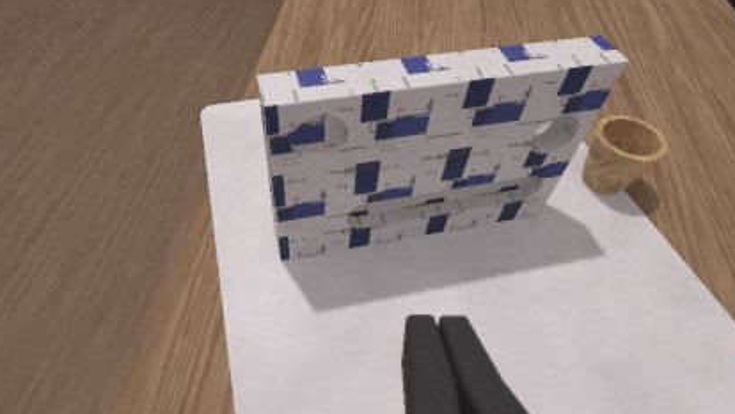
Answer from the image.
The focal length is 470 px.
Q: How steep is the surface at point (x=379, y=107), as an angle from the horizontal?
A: 90 deg
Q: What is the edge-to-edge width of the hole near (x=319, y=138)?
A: 31 mm
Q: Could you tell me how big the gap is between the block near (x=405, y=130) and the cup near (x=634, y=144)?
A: 44 mm
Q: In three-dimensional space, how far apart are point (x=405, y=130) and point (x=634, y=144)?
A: 229 mm
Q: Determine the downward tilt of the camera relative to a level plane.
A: 49 deg
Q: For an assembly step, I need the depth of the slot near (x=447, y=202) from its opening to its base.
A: 11 mm
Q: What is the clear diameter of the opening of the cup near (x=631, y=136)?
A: 41 mm
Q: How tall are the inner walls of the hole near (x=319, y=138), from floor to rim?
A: 5 mm
